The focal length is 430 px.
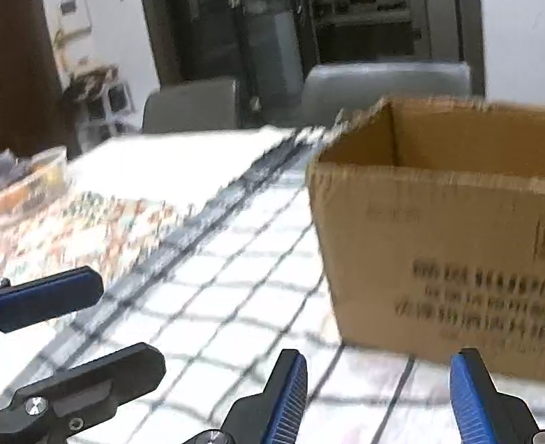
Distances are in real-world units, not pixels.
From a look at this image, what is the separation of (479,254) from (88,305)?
0.645 feet

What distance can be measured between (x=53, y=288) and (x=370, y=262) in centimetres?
18.1

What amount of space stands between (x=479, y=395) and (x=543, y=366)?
0.620 ft

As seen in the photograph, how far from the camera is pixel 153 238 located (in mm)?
579

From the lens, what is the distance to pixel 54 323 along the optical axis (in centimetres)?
45.7

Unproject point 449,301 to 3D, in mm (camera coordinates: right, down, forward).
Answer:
(105, 48, 239)

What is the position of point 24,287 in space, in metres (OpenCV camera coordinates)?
(-0.108, 0.025, 0.160)

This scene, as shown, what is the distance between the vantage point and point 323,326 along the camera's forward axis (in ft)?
1.125

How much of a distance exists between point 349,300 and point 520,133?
185mm

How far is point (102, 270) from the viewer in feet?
1.760

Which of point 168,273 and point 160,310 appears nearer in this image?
point 160,310

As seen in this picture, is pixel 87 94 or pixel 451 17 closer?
pixel 451 17

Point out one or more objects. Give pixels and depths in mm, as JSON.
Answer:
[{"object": "open brown cardboard box", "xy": [512, 245], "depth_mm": 195}]

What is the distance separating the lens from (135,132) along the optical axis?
217.7 centimetres

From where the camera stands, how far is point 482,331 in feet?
0.776

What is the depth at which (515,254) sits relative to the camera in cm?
19.6

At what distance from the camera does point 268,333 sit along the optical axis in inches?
14.07
